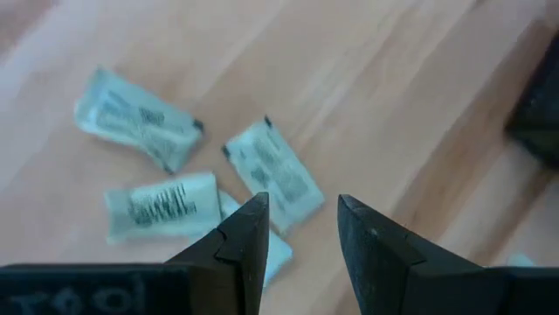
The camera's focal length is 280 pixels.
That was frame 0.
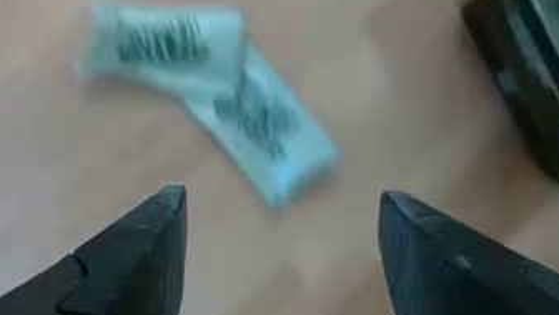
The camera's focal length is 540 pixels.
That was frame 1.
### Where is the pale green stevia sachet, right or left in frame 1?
left

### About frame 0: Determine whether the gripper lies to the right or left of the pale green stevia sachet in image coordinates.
right

